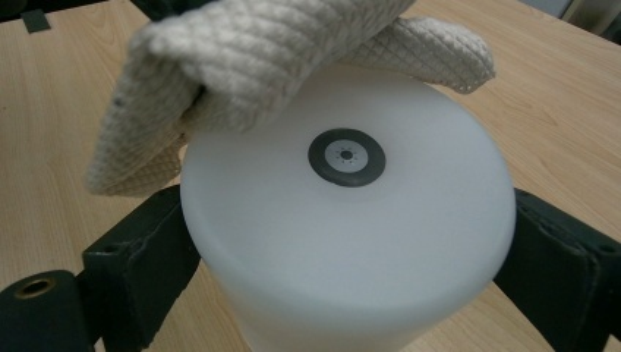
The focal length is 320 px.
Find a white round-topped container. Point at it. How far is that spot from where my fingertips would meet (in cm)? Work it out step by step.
Where the fingertips would meet: at (335, 194), depth ≈ 11.2 cm
White round-topped container: at (347, 261), depth ≈ 5.6 cm
Ahead = object depth − fingertip depth = 5.6 − 11.2 = -5.6 cm
Right of the fingertips ≈ -0.2 cm
Down from the fingertips ≈ 0.9 cm
Distance = √(ahead² + right² + down²) = √((-5.6)² + (-0.2)² + 0.9²) = 5.7 cm
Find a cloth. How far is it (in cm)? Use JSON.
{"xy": [220, 62], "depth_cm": 6.6}
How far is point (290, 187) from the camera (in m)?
0.066
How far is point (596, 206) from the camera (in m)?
0.219
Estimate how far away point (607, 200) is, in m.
0.222
